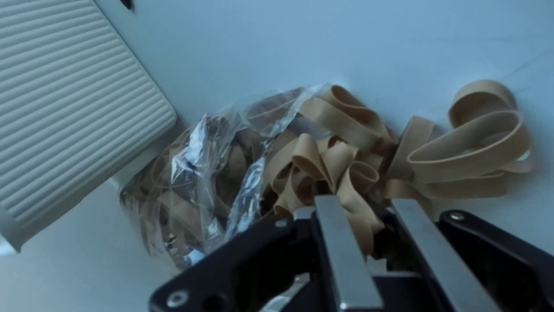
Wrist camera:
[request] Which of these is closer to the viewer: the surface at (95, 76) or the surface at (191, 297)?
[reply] the surface at (191, 297)
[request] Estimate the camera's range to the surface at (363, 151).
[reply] 6.7 inches
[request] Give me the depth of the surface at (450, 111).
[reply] 6.3 inches
